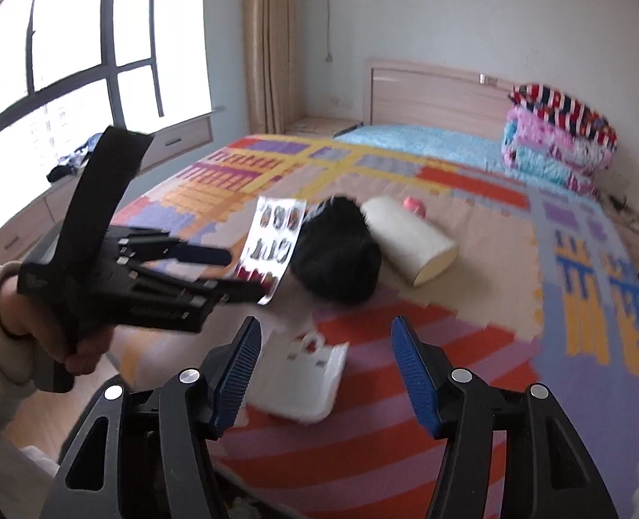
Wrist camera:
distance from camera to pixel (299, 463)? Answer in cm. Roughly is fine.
13 cm
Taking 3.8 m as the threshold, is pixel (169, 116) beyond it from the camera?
Nope
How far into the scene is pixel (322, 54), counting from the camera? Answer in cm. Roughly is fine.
177 cm
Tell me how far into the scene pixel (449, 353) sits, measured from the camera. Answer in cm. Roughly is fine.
17 cm
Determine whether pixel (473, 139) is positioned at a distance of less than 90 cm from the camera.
Nope
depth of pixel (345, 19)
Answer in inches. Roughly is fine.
59 in
